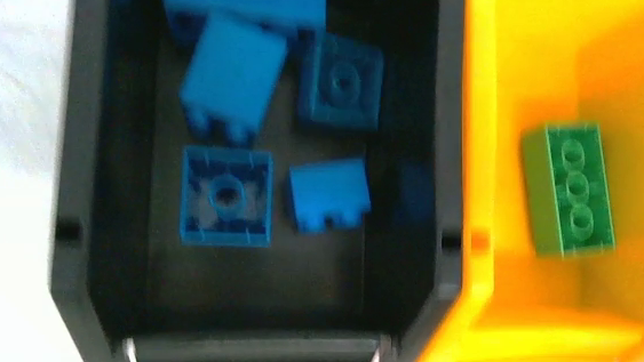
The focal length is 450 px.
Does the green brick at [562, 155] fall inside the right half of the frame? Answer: yes
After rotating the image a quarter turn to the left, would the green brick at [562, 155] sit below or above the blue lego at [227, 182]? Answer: above
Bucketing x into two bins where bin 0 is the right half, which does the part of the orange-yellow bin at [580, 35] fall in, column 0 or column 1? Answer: column 0
